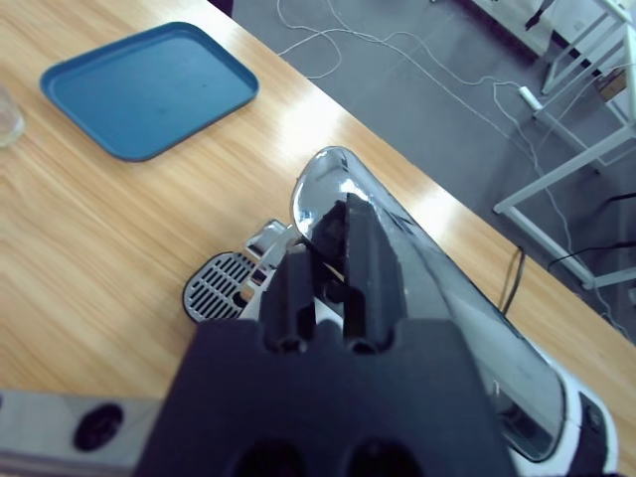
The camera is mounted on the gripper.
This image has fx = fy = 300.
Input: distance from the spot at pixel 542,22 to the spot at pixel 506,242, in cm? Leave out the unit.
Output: 400.7
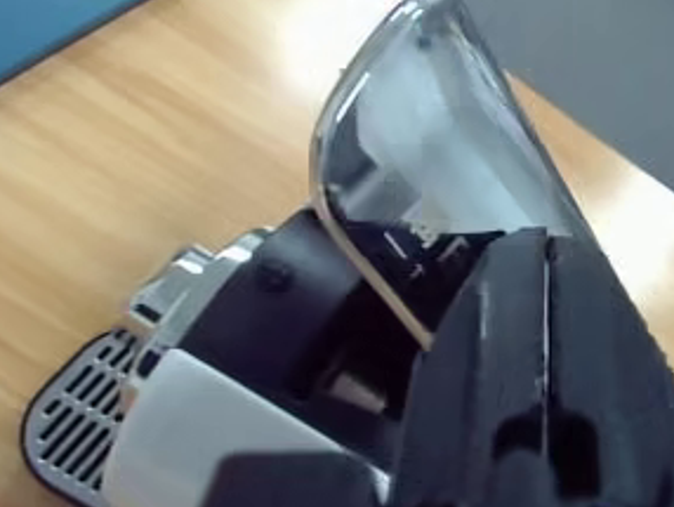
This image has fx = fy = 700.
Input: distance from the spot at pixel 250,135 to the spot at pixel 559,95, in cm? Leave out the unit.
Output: 134.5
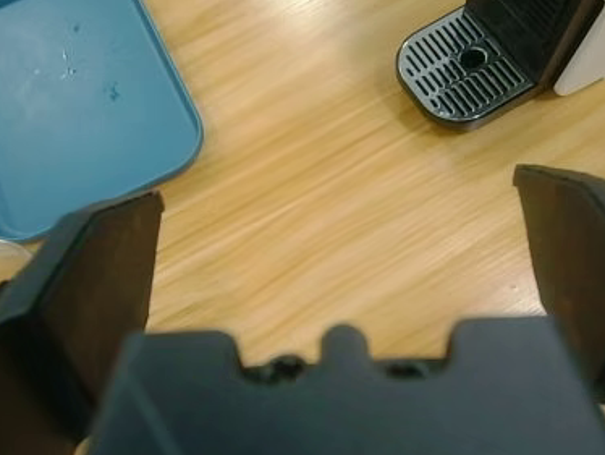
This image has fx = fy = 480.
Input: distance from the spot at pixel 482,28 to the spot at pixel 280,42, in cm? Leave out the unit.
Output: 15.4
